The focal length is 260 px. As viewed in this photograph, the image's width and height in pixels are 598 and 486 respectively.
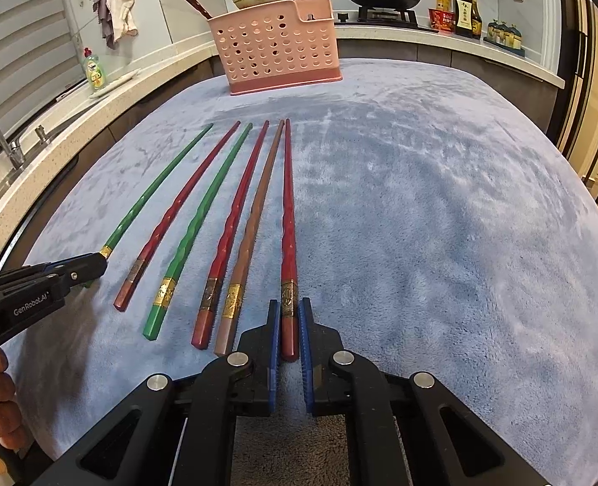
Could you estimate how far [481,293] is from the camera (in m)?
0.11

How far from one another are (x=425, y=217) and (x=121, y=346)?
203mm

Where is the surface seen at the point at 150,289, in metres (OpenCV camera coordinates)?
(-0.095, 0.030, 0.146)

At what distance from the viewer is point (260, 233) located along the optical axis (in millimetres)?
161

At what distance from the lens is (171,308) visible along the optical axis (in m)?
0.14

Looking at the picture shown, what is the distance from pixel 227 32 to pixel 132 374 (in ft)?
1.38

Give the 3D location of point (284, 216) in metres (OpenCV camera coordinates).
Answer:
(-0.009, -0.017, 0.166)

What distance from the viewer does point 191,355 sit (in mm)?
115

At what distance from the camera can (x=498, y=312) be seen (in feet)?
0.33

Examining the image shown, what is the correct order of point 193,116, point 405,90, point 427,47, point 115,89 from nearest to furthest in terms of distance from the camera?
point 405,90, point 193,116, point 115,89, point 427,47

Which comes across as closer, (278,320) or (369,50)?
(278,320)

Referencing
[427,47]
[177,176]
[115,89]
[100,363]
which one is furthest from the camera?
[427,47]

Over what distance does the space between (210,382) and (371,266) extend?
0.10 meters

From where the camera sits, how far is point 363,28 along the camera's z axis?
1.828 ft

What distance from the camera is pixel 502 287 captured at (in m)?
0.11

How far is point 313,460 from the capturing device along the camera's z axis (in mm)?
78

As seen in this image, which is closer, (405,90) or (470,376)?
(470,376)

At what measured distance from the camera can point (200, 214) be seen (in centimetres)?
17.8

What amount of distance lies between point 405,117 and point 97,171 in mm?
418

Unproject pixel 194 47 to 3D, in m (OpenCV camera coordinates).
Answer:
(-0.395, -0.759, 0.737)

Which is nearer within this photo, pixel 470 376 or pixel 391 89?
pixel 470 376

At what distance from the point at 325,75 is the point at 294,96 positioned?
0.08 m

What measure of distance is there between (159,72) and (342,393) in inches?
28.19
